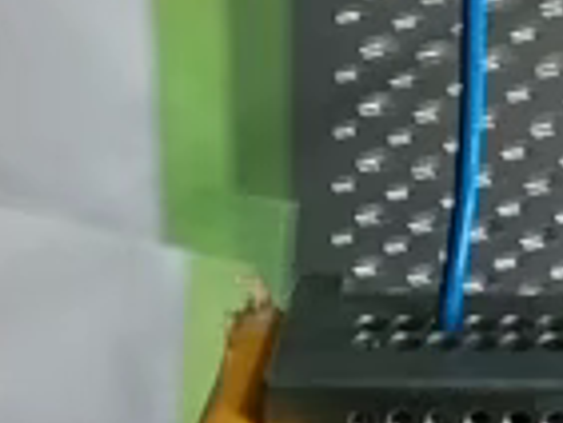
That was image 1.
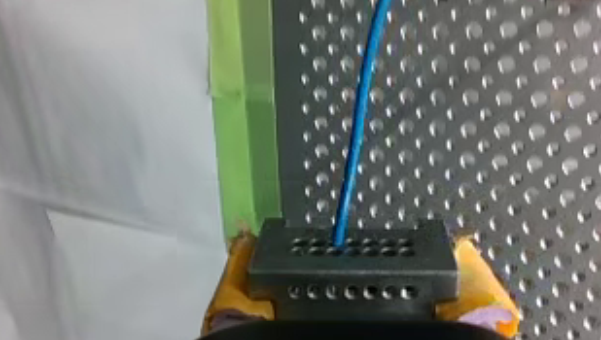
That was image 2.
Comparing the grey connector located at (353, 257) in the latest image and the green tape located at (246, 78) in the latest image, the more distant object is the green tape.
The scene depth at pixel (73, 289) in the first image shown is 19.1 in.
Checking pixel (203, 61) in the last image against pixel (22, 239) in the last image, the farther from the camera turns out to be pixel (22, 239) in the last image.
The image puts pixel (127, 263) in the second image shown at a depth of 20.1 in.
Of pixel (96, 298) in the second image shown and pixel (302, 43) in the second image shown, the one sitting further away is pixel (96, 298) in the second image shown.
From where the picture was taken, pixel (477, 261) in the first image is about 16.2 in away.
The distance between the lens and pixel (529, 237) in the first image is 15.8 in.
